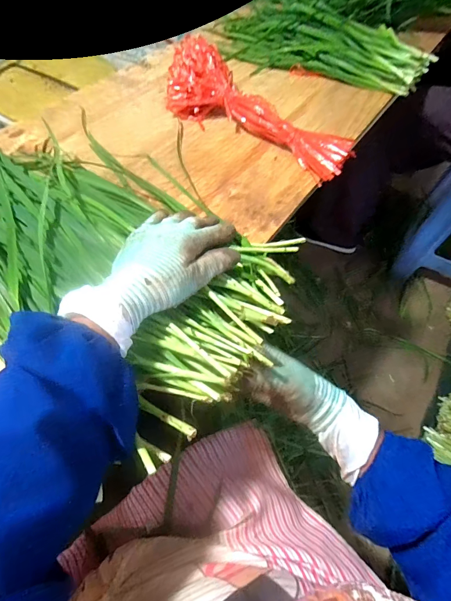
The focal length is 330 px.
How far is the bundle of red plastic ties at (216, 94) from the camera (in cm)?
48.3
